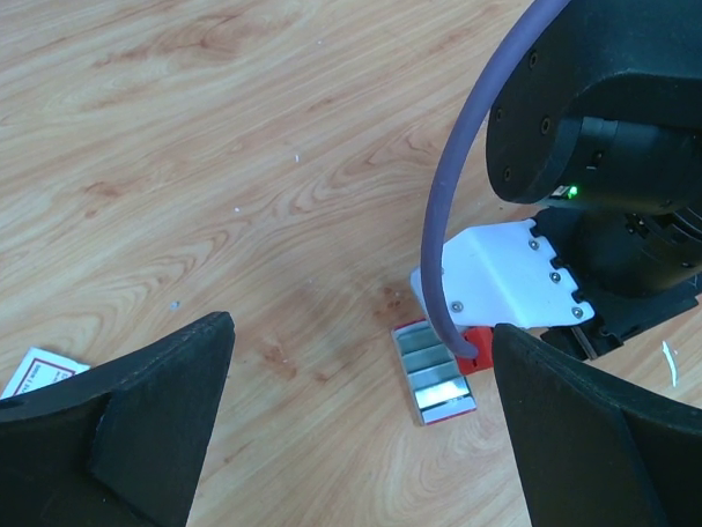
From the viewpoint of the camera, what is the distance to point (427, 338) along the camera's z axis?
0.311 metres

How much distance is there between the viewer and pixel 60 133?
0.351 meters

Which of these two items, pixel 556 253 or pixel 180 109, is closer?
pixel 556 253

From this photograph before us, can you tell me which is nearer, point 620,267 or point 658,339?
point 620,267

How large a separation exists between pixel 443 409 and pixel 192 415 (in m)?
0.211

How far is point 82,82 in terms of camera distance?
1.214 ft

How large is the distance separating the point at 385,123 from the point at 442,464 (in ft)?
0.885

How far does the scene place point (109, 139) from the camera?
35.3 cm

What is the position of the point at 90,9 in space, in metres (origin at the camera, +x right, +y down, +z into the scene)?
(-0.227, -0.221, 0.399)

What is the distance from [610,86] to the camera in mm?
119

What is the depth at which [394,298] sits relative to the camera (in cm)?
32.8

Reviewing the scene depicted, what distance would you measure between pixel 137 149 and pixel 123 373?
306mm

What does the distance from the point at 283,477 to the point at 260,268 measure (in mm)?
140

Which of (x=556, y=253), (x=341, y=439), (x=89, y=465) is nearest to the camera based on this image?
(x=89, y=465)

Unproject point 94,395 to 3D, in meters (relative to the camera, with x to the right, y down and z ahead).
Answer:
(-0.045, 0.023, 0.080)

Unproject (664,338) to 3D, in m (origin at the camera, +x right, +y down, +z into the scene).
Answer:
(0.241, 0.057, 0.337)

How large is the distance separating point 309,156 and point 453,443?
239mm

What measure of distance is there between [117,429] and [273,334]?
0.750 ft

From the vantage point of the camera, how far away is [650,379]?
324mm

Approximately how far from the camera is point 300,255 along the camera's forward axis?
0.333m

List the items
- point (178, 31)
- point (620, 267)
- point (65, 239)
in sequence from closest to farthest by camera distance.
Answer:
point (620, 267)
point (65, 239)
point (178, 31)

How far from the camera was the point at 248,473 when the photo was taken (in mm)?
276

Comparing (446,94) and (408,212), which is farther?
(446,94)
